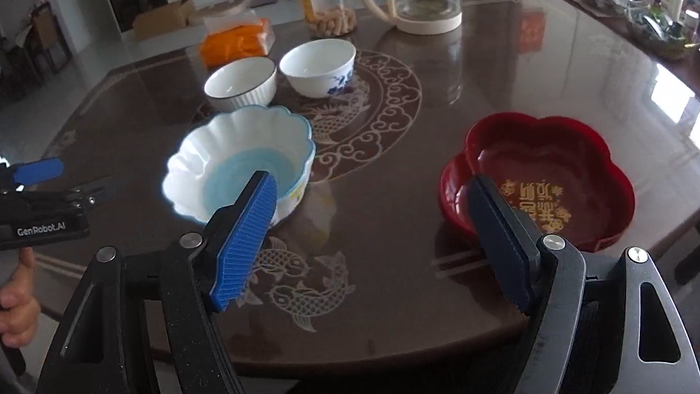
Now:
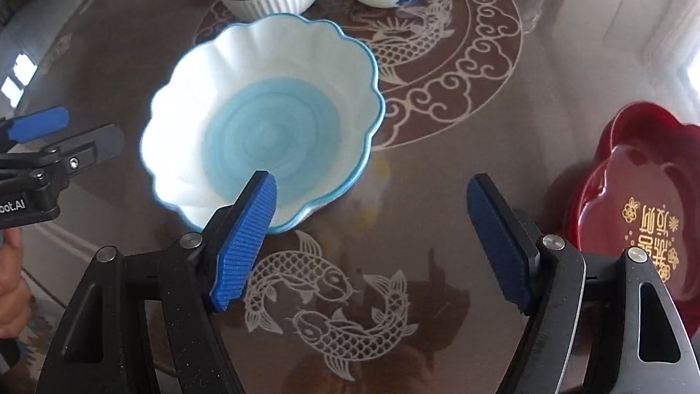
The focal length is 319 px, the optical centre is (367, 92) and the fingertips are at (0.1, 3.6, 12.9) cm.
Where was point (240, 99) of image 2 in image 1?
[227, 163]
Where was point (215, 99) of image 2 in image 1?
[210, 163]
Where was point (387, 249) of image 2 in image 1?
[331, 240]
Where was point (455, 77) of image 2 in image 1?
[370, 134]
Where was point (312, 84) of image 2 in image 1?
[273, 149]
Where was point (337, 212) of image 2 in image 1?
[294, 223]
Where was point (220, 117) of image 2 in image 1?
[213, 175]
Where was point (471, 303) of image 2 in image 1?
[391, 265]
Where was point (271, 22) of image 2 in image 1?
[244, 111]
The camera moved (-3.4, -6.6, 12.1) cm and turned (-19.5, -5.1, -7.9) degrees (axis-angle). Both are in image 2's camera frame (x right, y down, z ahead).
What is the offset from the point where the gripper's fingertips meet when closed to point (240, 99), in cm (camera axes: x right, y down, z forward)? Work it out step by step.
Match in image 1: (227, 163)
Lens distortion: too large to triangulate
Depth ≈ 25.3 cm
Right of the camera ≈ -10.7 cm
Down from the camera ≈ 0.5 cm
Offset = (right, down, depth) − fingertips = (-10.7, 0.5, 25.3) − (0.1, 3.6, 12.9) = (-10.8, -3.1, 12.4) cm
Between the fingers? no
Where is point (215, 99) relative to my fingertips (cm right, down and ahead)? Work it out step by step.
Match in image 1: (210, 163)
Lens distortion: too large to triangulate
Depth ≈ 25.0 cm
Right of the camera ≈ -13.0 cm
Down from the camera ≈ 0.5 cm
Offset = (right, down, depth) − fingertips = (-13.0, 0.5, 25.0) − (0.1, 3.6, 12.9) = (-13.1, -3.1, 12.1) cm
Between the fingers? no
